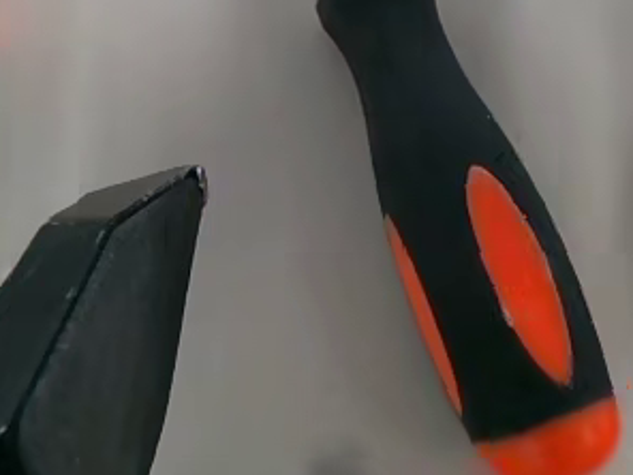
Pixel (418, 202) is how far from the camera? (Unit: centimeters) 12.7 cm.
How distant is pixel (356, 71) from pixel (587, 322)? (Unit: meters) 0.055 m.
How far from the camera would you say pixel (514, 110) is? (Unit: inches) 5.6 in.
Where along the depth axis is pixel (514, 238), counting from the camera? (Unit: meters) 0.121 m.
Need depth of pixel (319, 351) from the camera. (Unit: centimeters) 13.2 cm.
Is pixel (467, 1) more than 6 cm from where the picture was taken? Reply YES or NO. YES.
